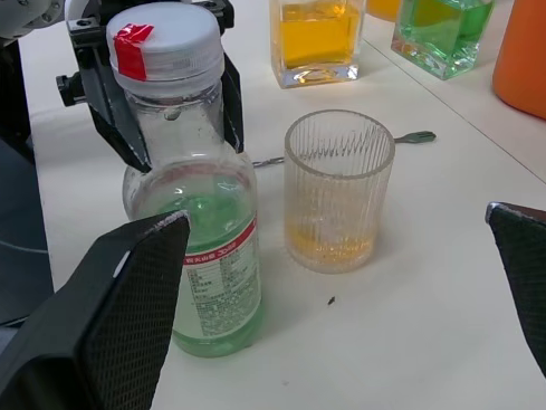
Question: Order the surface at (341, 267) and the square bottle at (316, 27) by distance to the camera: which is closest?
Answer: surface at (341, 267)

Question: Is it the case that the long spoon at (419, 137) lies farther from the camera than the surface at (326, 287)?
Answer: yes

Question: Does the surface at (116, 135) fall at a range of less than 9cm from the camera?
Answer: no

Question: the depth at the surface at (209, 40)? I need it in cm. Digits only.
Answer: 15

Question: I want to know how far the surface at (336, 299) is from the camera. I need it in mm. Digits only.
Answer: 301

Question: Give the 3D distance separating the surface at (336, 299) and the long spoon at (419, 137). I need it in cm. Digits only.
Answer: 20

